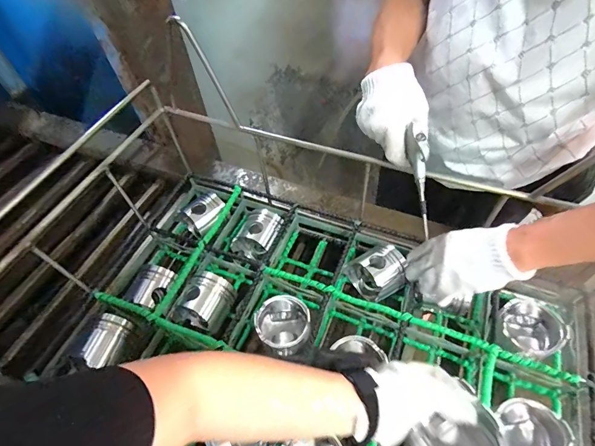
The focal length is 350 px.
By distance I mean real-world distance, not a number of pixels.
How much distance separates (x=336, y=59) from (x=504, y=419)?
94.6cm

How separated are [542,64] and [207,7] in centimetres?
88.9

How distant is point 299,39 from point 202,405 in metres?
1.010

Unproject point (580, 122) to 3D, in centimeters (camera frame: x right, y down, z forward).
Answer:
(40.7, -14.5, 50.3)

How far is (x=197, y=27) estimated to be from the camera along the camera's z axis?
1.058 metres

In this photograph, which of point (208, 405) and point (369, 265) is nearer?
point (208, 405)

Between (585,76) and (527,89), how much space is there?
0.197 ft

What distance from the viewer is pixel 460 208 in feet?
2.290

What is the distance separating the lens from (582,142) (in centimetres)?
54.7

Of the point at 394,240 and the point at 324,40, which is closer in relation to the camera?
the point at 394,240

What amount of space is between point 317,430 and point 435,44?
560 millimetres

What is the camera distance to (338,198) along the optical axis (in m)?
0.797

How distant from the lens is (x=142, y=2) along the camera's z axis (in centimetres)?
74.9

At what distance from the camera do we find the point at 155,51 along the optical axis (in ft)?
2.808

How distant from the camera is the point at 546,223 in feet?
1.392

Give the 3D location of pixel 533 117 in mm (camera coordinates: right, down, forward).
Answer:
(331, -148, 491)

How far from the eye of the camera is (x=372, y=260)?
2.106 ft

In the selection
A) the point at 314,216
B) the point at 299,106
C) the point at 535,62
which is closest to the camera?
the point at 535,62

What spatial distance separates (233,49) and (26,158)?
727 millimetres

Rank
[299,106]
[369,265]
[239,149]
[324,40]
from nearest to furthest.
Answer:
[369,265], [324,40], [299,106], [239,149]

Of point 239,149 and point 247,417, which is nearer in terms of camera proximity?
point 247,417

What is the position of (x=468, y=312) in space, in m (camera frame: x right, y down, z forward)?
(0.317, 0.166, 0.649)

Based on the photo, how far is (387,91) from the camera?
48.0cm
